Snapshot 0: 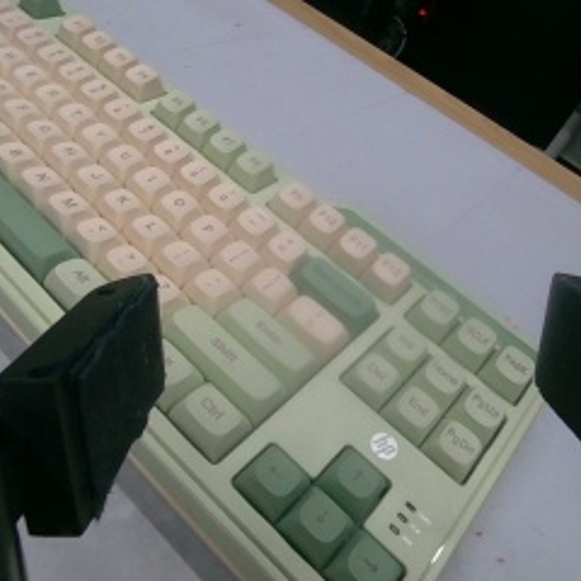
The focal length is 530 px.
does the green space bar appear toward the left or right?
left

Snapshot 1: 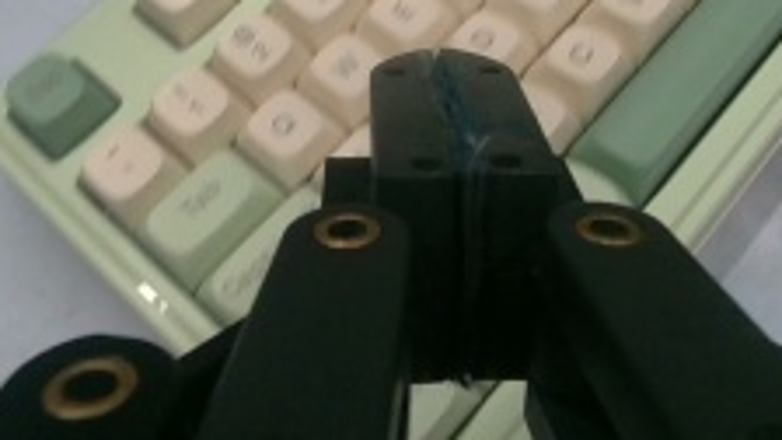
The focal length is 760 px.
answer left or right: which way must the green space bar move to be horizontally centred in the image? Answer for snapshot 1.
left

